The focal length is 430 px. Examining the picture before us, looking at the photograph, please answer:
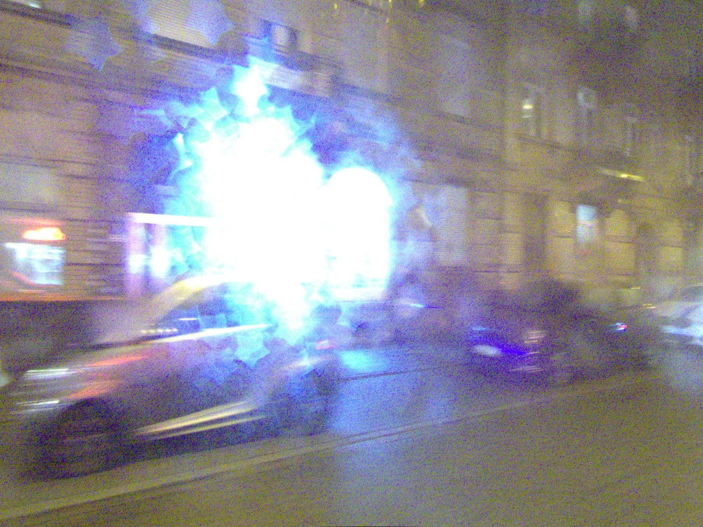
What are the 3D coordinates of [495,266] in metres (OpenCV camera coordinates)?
(3.95, 0.08, 11.65)

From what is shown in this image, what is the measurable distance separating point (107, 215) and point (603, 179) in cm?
1380

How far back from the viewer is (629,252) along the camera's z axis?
48.1ft

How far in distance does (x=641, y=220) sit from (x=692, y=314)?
8.15 meters

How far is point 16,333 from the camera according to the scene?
6.44 metres

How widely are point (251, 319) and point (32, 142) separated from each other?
569cm

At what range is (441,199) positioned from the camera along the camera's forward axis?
11195 millimetres

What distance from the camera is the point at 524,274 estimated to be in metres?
12.3

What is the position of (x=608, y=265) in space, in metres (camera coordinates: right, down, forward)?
(8.57, 0.06, 14.01)

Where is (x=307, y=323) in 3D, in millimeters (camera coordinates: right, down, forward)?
(-428, 569, 4285)

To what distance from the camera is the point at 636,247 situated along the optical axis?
15.4 m

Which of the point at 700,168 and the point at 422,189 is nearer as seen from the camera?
the point at 422,189

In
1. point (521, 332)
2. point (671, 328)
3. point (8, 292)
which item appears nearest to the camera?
point (521, 332)

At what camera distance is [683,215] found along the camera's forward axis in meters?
16.7

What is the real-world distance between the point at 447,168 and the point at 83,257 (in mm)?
8080

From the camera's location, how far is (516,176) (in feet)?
39.8

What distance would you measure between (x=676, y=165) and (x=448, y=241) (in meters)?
11.7

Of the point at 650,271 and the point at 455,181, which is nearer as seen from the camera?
the point at 455,181

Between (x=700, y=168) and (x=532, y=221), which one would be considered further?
(x=700, y=168)

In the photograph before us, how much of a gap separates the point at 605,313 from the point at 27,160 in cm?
929

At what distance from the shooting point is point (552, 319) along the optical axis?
5.98 meters

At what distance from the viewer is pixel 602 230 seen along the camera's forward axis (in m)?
14.0

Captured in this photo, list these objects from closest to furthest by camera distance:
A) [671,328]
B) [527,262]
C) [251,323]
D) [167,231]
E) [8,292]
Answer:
[251,323] < [8,292] < [167,231] < [671,328] < [527,262]
